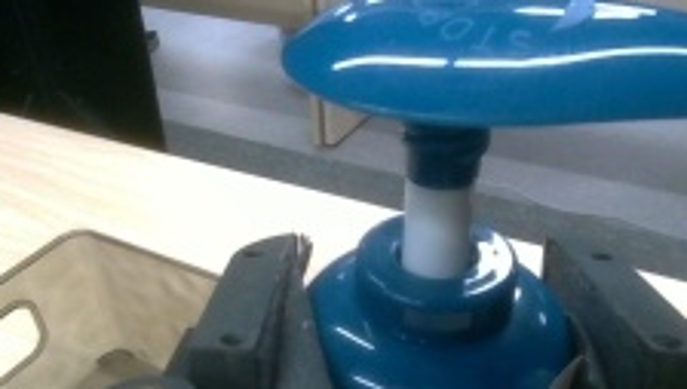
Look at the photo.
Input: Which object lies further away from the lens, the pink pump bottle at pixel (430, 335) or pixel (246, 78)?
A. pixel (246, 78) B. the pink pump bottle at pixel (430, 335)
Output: A
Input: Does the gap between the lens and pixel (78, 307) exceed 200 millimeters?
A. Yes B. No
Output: A
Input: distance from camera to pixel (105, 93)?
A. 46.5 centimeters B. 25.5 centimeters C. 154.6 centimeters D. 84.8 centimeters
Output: C
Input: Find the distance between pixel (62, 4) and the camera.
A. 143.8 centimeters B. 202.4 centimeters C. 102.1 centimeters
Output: A
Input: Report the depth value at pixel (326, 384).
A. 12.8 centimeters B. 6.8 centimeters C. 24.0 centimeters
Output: B
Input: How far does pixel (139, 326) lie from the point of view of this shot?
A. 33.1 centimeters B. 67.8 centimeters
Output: A
